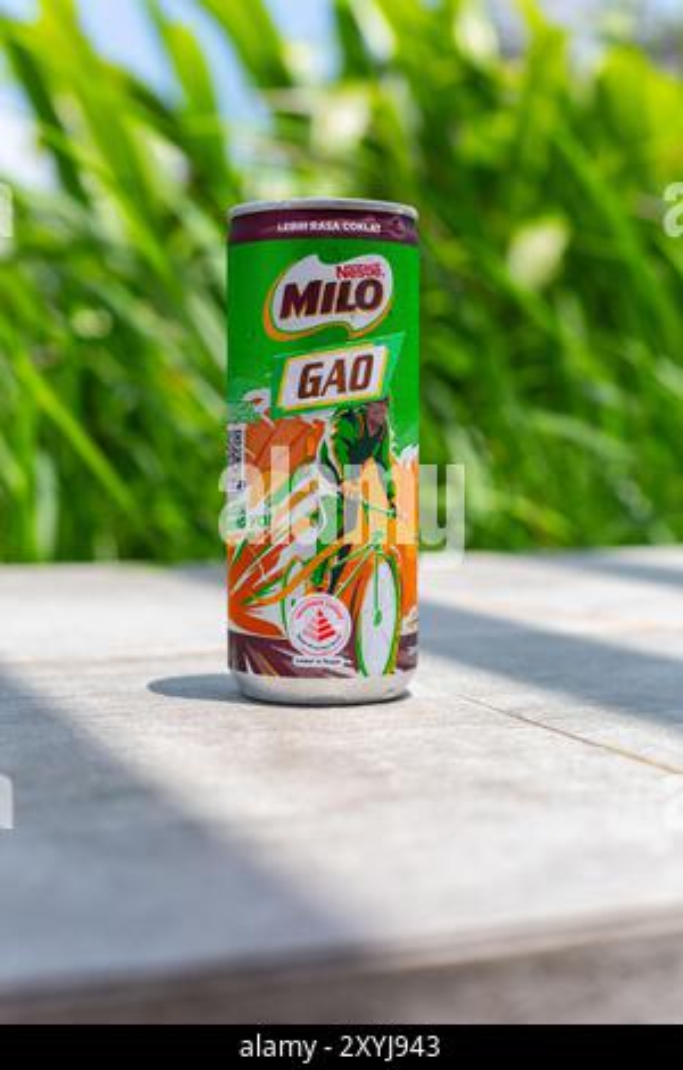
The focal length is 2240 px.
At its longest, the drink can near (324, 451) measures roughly 13.6 cm.
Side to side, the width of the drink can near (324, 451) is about 5.1 cm.
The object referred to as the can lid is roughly 4.9 cm long.
